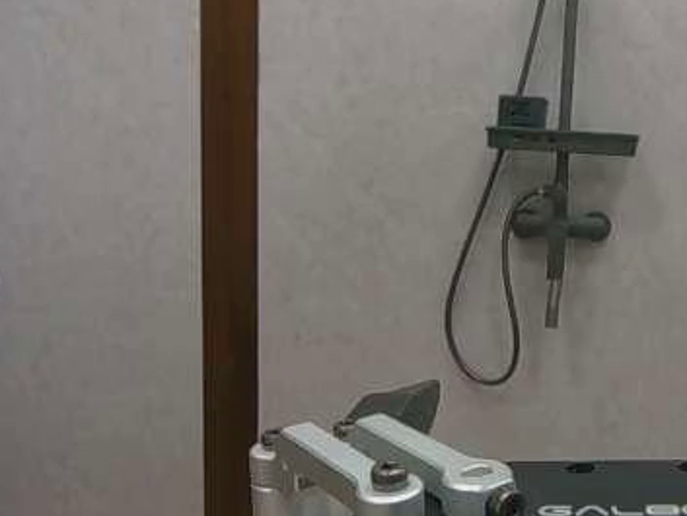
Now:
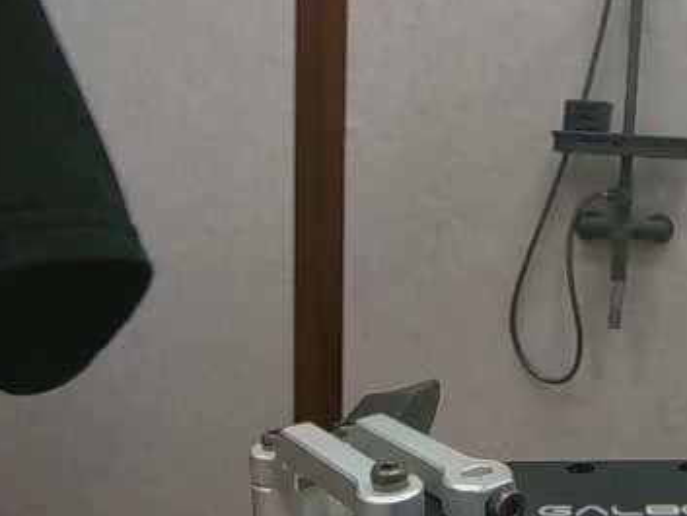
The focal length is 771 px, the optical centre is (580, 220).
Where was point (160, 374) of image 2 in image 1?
[74, 383]
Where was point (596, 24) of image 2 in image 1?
[531, 18]
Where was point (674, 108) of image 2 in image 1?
[610, 104]
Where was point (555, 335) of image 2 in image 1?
[491, 336]
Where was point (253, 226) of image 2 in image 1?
[174, 227]
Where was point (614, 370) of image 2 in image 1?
[551, 370]
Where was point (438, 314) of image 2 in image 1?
[371, 315]
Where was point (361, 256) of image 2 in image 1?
[288, 256]
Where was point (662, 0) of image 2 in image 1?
out of view
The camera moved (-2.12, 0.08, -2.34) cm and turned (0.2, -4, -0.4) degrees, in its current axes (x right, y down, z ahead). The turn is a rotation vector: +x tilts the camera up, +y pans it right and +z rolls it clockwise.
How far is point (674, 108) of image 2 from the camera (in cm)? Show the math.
Match in image 1: (610, 104)
Lens distortion: small
Without the rotation = (610, 104) rotated by (-0.2, 4, 0.4) degrees = (665, 107)
Parallax in x = 665 - 674 = -9 px, too small to triangulate
Estimated depth ~ 152.6 cm
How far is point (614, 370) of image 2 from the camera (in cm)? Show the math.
Match in image 1: (551, 370)
Lens distortion: small
Without the rotation = (551, 370) rotated by (-0.2, 4, 0.4) degrees = (604, 373)
Parallax in x = 604 - 614 = -10 px
Pixels from centre = 604 - 580 = 24 px
Depth = (focal length * move right - pixels from centre * move ahead) / parallax = (771 * (-2.12) - 24 * (-2.34)) / (-10) = (-1634.52 - (-56.16)) / (-10) = -1578.36 / (-10) = 157.8 cm
